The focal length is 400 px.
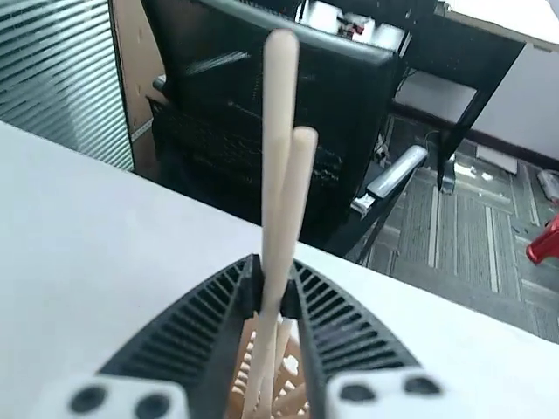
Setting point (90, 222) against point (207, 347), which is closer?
point (207, 347)

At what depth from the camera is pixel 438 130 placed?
7.088 ft

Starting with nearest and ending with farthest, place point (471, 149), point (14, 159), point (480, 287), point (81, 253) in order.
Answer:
point (81, 253) → point (14, 159) → point (480, 287) → point (471, 149)

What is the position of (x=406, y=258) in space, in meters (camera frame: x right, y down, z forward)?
(0.490, 0.204, 1.479)

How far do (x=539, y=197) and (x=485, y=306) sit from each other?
81.3cm

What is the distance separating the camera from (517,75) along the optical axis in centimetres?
185.3

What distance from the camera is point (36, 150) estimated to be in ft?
1.655

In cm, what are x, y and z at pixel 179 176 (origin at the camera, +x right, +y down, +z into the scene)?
(-19.4, -5.5, 80.4)

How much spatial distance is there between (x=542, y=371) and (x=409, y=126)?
6.208ft

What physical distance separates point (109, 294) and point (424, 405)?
0.364 metres

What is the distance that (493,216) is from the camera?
1.753m

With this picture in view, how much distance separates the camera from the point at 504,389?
0.379 metres

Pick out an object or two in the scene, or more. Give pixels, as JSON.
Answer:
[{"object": "office chair", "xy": [263, 78]}]

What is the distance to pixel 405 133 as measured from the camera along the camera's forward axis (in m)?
2.083

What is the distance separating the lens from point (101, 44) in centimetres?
82.6

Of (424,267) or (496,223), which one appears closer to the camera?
(424,267)

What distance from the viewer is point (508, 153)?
209.5 centimetres

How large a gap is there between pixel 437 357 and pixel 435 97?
1983mm
